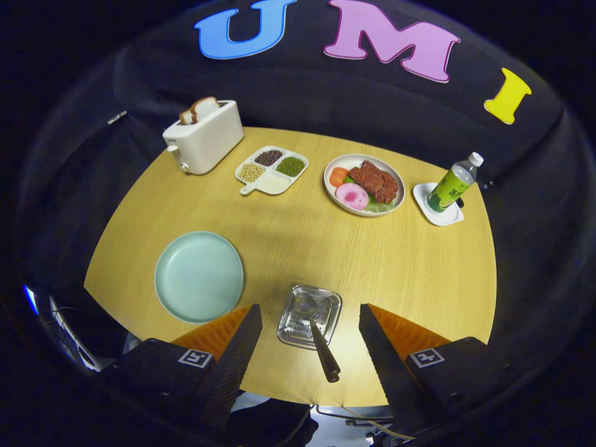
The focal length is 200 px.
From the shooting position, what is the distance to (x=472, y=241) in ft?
1.240

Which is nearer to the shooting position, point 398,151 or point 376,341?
point 376,341

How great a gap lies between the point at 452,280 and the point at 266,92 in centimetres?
78.5

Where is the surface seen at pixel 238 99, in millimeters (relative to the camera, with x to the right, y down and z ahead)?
(-216, -492, 554)

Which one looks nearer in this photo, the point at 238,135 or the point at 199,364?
the point at 199,364

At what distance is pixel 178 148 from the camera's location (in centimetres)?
42.9

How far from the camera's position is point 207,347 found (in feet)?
0.263

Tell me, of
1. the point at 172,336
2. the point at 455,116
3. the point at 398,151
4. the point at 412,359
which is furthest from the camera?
the point at 398,151

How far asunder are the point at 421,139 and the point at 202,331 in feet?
2.415

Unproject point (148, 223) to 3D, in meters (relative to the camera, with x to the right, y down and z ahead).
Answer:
(-0.416, -0.005, 0.451)

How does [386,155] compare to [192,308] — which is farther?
[386,155]

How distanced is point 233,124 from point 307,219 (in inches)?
16.04

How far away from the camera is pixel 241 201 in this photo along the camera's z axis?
0.478 metres

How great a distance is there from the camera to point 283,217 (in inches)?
17.47

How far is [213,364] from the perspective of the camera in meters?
0.064

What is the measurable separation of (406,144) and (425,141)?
0.221 feet

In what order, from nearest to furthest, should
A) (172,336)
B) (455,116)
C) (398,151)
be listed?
(172,336), (455,116), (398,151)

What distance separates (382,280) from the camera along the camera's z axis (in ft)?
1.154

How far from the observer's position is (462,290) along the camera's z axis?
316 millimetres

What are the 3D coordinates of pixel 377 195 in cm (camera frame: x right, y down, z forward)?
(17.4, -7.1, 42.0)

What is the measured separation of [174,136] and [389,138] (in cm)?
63.4

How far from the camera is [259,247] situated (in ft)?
1.336

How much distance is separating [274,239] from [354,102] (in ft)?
1.638
